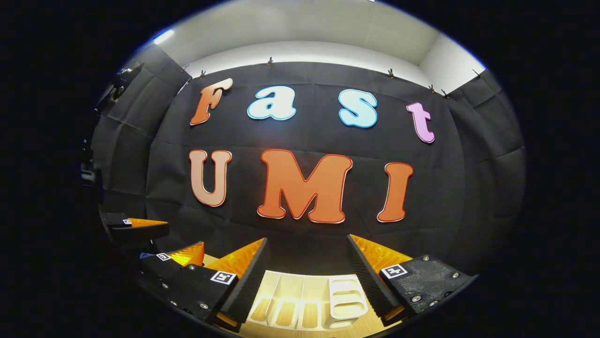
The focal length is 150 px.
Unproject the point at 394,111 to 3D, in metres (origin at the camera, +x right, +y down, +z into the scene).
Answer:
(0.473, -0.351, 0.603)

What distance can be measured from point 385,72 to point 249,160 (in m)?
0.99

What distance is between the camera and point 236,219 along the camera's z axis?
615mm

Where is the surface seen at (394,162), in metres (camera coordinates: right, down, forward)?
(0.399, -0.048, 0.559)

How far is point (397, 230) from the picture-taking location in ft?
1.81

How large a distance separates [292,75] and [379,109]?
1.578 feet

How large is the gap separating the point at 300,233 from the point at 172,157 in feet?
2.57

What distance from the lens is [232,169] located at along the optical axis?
612mm

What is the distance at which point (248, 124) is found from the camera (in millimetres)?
623

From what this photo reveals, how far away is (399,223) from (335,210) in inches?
12.95

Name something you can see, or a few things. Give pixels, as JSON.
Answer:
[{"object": "bookshelf", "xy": [304, 291]}]

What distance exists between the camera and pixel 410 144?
57.4cm

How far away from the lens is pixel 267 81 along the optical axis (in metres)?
0.65

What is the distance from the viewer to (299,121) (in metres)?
0.61

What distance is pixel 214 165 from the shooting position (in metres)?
0.62
